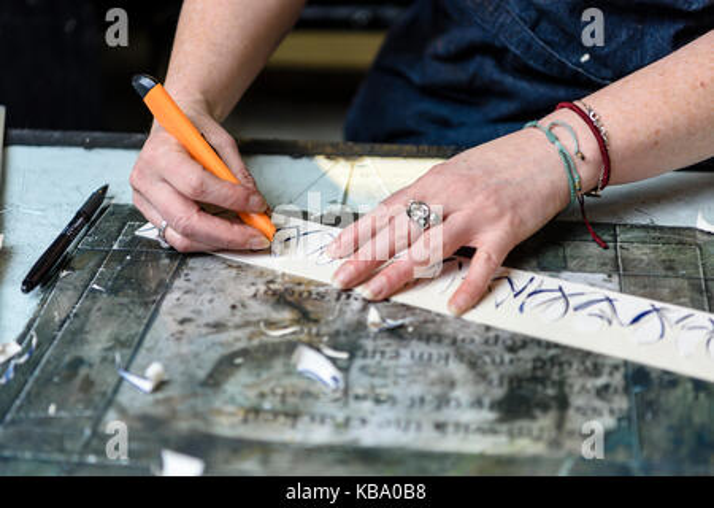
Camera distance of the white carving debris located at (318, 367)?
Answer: about 61.9 cm
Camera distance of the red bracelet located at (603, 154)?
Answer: about 71.7 cm
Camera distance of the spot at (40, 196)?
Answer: about 77.6 cm
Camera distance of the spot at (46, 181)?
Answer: about 79.3 cm
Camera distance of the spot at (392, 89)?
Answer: about 94.9 cm
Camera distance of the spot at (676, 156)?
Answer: about 73.6 cm
